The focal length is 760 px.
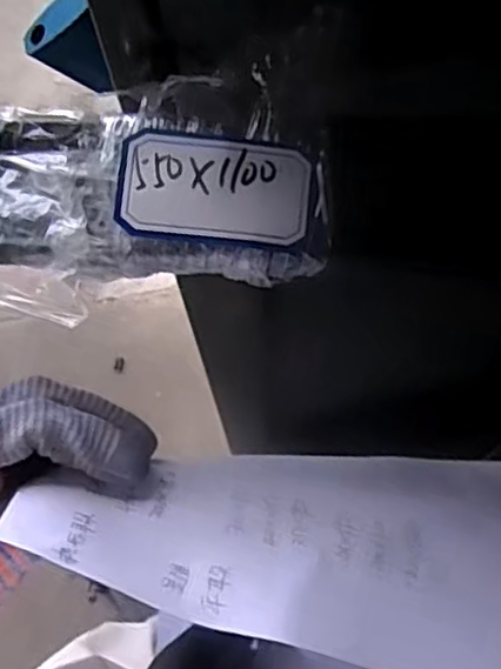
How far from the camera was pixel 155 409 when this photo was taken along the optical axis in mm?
1367

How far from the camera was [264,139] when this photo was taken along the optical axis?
258mm

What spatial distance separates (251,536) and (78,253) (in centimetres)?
12.1

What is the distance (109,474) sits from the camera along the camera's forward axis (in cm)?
27.8

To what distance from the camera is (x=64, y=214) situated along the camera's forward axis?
9.82 inches

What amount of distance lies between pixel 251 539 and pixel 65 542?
0.067 meters

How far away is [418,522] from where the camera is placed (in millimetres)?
304

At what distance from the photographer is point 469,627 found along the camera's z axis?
27.4 cm

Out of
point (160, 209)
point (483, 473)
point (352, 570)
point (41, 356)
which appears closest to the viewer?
point (160, 209)

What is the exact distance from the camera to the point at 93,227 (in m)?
0.255

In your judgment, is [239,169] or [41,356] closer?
[239,169]

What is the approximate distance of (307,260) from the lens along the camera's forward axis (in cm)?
25.6

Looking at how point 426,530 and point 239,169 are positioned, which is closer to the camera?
point 239,169

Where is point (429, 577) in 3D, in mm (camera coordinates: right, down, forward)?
(67, 91, 286)

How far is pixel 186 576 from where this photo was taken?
268 mm

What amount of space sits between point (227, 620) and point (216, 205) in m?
0.140

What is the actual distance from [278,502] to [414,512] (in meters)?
0.057

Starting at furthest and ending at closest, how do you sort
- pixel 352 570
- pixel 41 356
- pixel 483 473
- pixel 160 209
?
pixel 41 356 > pixel 483 473 > pixel 352 570 > pixel 160 209

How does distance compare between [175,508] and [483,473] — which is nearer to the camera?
[175,508]

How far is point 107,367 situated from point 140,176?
114.8 centimetres

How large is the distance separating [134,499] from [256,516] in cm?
4.7

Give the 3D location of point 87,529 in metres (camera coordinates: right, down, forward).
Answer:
(-0.057, 0.068, 0.268)

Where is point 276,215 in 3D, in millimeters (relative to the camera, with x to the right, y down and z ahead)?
(9, -40, 254)
